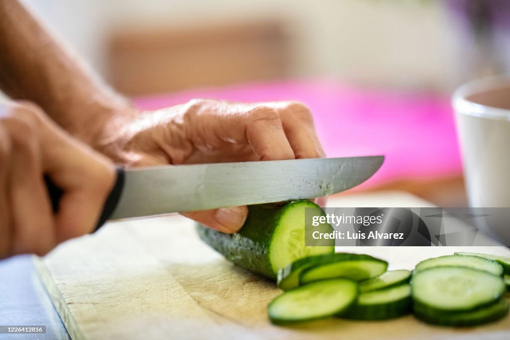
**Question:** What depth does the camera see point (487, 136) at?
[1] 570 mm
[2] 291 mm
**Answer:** [1]

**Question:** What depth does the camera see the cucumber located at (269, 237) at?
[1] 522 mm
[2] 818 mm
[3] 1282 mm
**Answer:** [1]

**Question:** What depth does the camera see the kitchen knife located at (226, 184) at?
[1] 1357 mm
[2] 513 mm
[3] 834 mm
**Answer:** [2]

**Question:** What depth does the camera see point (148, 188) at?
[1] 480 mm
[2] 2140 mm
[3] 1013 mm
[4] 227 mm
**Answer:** [1]

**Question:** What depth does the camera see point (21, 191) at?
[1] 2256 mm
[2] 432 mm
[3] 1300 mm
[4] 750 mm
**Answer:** [2]

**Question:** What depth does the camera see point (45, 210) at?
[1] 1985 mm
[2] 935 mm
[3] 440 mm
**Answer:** [3]

